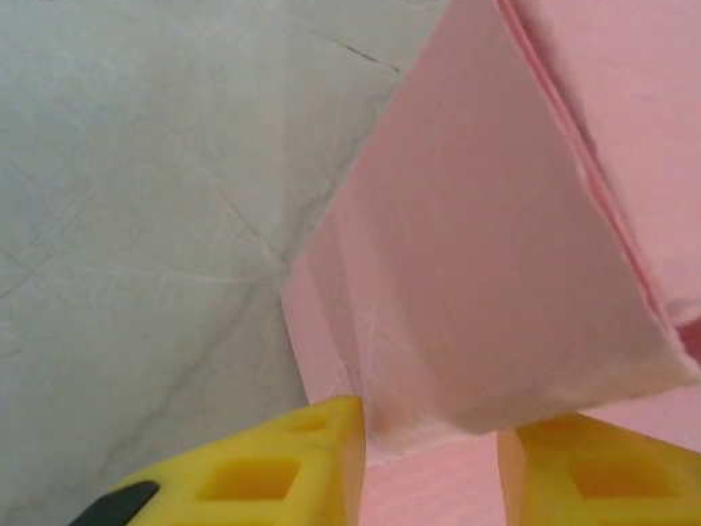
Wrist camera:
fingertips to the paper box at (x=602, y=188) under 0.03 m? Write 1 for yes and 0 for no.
0

